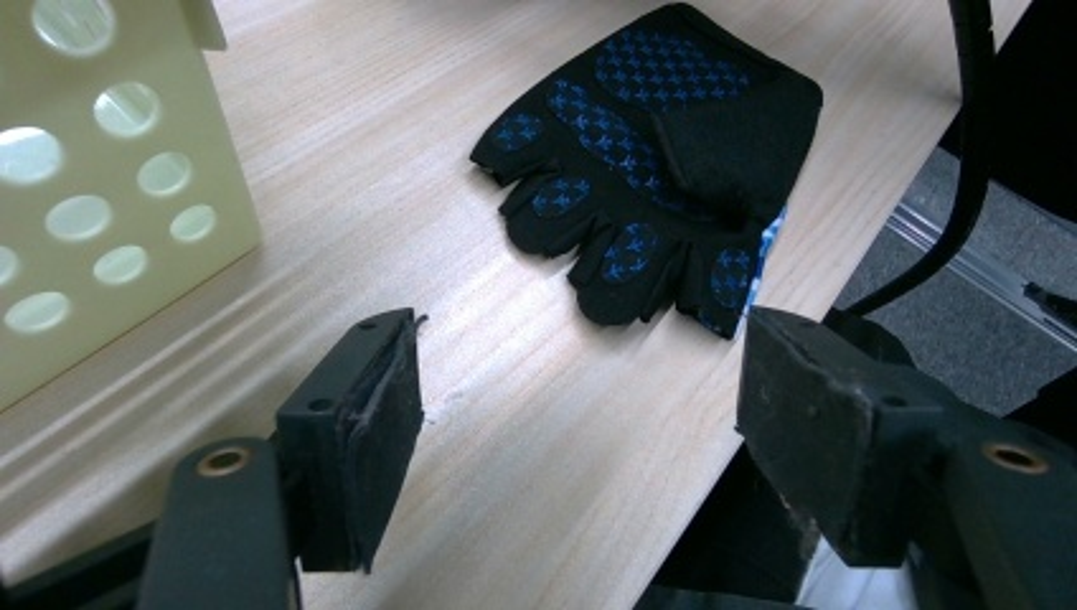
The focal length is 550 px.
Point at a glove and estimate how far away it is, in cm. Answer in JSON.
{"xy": [651, 143], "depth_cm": 17.2}
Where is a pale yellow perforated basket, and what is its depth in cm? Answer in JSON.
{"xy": [128, 222], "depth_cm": 9.9}
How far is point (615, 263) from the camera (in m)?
0.15
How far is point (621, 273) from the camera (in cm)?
14.7
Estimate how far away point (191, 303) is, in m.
0.13
